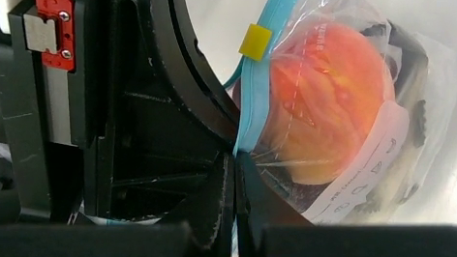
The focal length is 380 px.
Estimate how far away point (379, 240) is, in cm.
3.4
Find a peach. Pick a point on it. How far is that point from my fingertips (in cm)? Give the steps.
Where the fingertips would meet: at (234, 160), depth ≈ 14.9 cm
Peach: at (330, 82), depth ≈ 15.8 cm
Forward = object depth - fingertip depth = 15.8 - 14.9 = 0.9 cm
Right of the fingertips ≈ 4.0 cm
Down from the fingertips ≈ -3.1 cm
Straight-line distance = √(forward² + right² + down²) = √(0.9² + 4.0² + (-3.1)²) = 5.1 cm
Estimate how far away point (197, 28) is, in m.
0.378
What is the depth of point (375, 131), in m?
0.162
